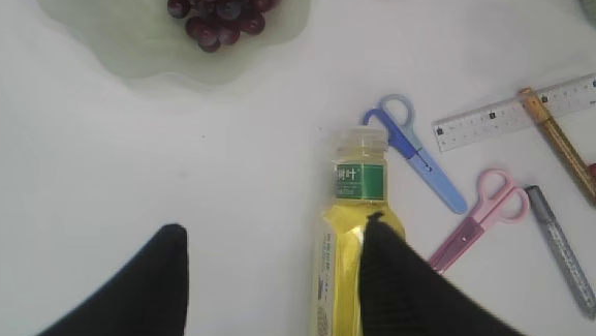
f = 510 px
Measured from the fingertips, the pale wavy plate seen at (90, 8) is 33.5 centimetres away.
